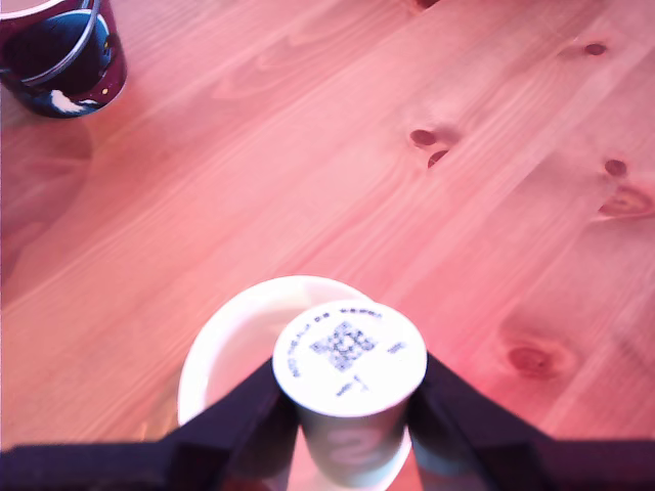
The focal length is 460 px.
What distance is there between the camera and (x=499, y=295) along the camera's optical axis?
26.3 centimetres

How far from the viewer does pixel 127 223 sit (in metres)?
0.257

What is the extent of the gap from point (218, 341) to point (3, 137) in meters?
0.208

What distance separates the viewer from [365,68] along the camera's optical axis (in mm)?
318

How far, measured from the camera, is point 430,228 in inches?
10.83

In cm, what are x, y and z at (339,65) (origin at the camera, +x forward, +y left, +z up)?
(31.7, -0.6, 12.6)

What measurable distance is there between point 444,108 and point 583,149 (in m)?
0.096

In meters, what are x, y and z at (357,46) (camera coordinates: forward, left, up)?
(0.325, -0.019, 0.142)

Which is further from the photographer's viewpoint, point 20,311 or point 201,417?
point 20,311

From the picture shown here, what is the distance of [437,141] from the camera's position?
300 millimetres

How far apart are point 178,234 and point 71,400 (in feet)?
0.316

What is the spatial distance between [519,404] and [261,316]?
0.150 meters

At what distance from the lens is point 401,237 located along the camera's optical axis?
271mm

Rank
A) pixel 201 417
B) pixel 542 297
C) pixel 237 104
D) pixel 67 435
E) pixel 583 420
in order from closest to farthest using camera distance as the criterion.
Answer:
1. pixel 201 417
2. pixel 67 435
3. pixel 583 420
4. pixel 542 297
5. pixel 237 104

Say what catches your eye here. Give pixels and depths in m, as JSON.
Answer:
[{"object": "coffee cup", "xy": [221, 353], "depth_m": 0.170}]

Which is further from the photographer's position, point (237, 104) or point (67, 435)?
point (237, 104)

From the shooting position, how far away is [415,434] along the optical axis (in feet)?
0.351

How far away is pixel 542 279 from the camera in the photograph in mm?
269
